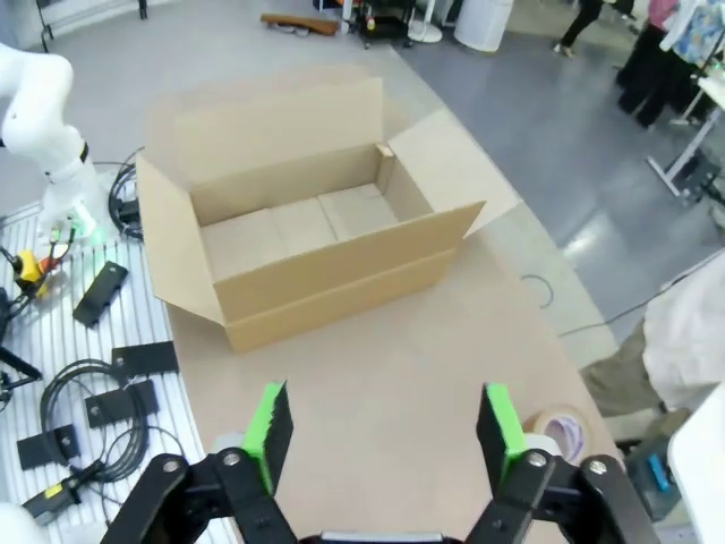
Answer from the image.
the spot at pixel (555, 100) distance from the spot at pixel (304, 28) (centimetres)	209
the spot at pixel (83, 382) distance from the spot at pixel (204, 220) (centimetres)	40
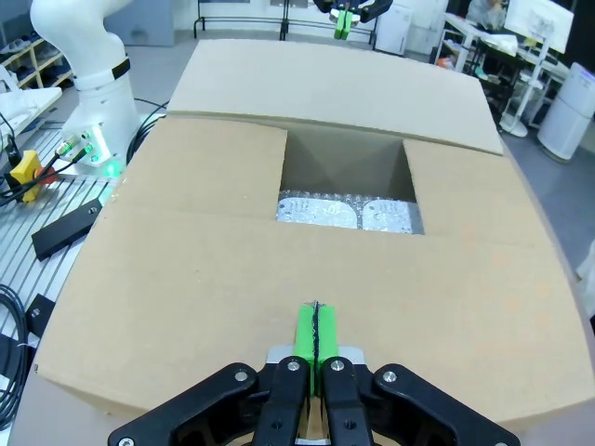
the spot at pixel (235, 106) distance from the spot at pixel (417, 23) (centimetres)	403
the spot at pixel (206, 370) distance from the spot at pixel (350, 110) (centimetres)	25
